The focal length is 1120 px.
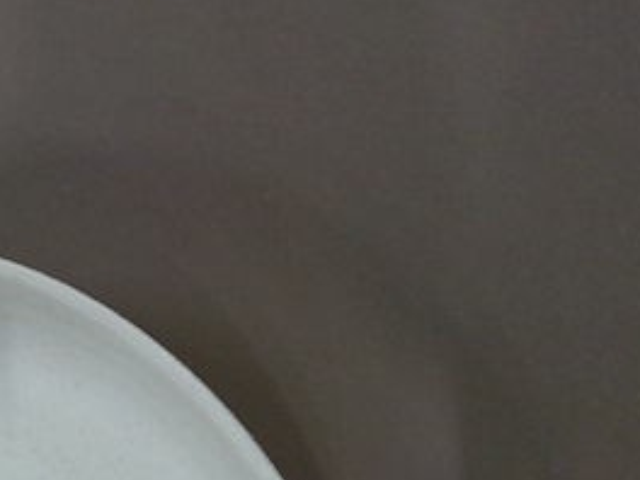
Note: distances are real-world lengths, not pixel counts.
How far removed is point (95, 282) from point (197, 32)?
5.7cm

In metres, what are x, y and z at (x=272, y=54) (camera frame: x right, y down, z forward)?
(-0.009, -0.037, 0.221)

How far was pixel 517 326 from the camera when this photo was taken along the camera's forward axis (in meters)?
0.215

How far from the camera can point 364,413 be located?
22.3cm

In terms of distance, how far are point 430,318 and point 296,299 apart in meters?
0.026

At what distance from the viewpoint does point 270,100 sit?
0.727 ft

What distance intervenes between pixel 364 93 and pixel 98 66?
5.7 cm

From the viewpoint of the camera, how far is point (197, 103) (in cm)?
22.6

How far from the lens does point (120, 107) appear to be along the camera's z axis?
230 mm

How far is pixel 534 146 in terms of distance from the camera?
21.1 centimetres

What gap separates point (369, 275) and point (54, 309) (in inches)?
2.41

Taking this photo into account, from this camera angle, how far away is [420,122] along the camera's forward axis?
21.5 centimetres

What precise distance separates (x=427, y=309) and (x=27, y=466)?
3.59 inches

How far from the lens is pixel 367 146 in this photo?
218 millimetres

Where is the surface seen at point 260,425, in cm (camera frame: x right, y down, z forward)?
(-1.2, 3.7, 22.9)

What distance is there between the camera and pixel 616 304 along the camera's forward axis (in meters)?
0.210

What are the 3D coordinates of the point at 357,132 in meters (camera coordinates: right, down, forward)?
(0.007, -0.021, 0.218)

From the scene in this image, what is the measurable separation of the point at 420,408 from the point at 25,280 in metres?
0.079
